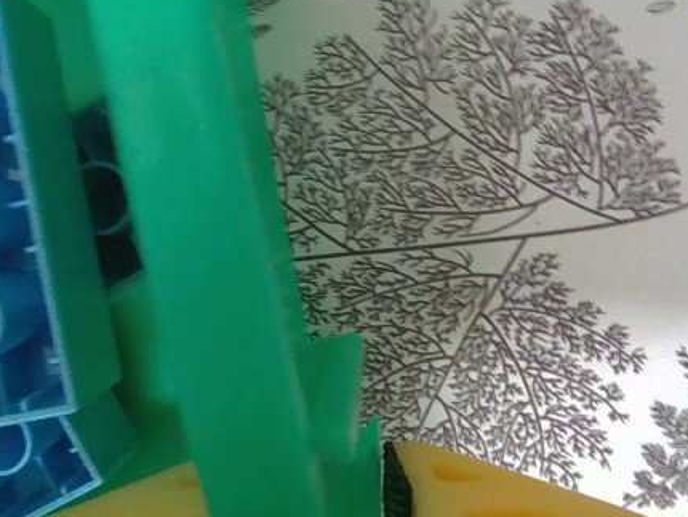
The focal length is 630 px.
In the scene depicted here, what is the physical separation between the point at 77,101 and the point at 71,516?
9.2cm

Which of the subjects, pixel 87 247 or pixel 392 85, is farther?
pixel 392 85

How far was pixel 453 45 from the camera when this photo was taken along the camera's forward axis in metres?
0.125

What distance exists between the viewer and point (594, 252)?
126 millimetres

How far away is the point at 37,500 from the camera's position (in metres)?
0.117

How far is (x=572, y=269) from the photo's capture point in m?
0.127

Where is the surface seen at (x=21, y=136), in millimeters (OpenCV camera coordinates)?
(-46, -17, 86)

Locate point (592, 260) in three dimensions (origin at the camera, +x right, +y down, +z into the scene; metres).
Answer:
(0.050, 0.000, 0.126)

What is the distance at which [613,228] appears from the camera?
125 millimetres

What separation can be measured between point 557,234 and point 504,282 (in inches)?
0.56

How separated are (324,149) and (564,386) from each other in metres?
0.069

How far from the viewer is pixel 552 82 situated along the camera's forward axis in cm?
12.4

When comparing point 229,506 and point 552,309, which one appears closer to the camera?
point 229,506

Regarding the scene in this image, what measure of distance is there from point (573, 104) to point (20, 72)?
10.0cm

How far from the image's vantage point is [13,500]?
0.399 ft

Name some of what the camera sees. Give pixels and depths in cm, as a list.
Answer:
- green open-topped rectangular plastic bin (205, 172): 5.3 cm

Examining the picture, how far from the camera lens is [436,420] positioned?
5.19 inches

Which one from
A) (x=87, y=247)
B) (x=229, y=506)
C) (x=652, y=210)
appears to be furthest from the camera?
(x=652, y=210)
